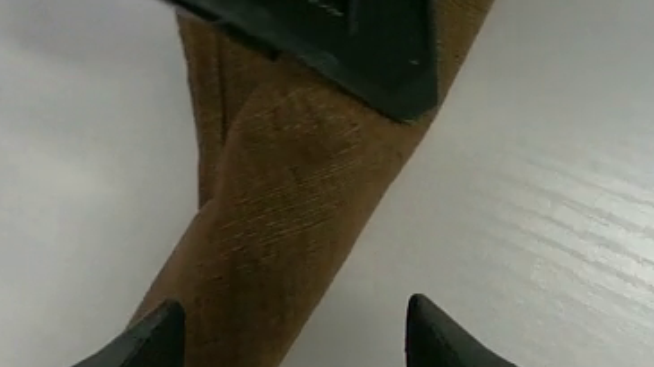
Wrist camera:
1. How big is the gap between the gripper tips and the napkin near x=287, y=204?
Roughly 30mm
